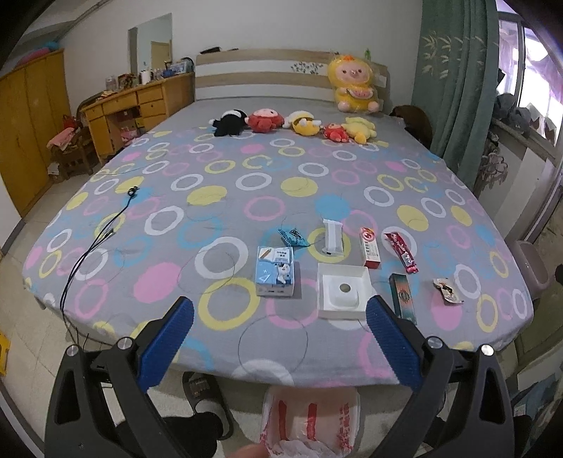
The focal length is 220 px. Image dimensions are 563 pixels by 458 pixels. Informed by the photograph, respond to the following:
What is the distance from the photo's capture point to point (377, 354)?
0.291 meters

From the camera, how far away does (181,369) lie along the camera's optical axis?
0.974 ft

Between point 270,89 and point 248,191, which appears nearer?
point 248,191

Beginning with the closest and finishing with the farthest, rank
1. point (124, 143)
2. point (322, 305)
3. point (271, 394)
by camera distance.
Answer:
point (322, 305) < point (271, 394) < point (124, 143)

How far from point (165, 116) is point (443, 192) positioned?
1.988 m

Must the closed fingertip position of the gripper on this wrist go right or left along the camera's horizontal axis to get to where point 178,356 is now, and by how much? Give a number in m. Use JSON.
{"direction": "left", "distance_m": 0.165}

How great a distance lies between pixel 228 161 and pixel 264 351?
0.647 meters

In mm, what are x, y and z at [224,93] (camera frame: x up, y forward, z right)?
(1339, 1664, -512)

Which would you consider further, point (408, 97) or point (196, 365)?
point (408, 97)

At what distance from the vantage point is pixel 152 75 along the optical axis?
137.1 cm

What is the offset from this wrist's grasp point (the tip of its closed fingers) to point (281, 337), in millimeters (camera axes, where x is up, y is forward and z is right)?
(-124, 184, 4)

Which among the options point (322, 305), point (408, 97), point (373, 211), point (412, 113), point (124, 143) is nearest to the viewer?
point (322, 305)

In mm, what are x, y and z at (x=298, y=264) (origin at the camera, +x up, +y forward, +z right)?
(-55, 422, 39)

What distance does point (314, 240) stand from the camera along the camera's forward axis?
47.2cm

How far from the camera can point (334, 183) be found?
647mm

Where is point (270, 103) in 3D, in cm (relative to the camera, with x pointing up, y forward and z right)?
(107.8, 150.8, -6.8)

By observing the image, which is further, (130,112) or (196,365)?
(130,112)

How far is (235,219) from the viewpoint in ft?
1.673

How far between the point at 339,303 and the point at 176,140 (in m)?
1.035

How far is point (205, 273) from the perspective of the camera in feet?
1.295

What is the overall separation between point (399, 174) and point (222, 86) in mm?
1764

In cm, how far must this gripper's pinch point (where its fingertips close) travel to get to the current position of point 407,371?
8.7

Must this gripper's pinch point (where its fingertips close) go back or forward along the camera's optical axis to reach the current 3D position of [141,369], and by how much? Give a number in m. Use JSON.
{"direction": "back", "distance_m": 0.070}

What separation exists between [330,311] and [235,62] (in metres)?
2.073

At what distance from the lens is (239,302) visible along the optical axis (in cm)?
35.5

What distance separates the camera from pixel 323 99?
5.380ft

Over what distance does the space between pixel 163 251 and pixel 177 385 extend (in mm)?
526
